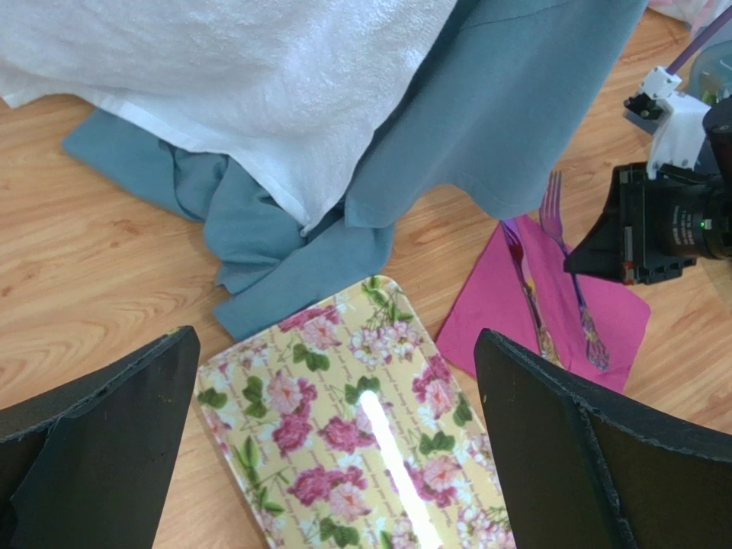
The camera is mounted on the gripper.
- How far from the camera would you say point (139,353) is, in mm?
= 116
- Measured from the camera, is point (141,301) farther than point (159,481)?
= yes
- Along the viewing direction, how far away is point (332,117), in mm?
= 333
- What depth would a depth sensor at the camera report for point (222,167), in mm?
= 447
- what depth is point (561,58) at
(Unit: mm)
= 269
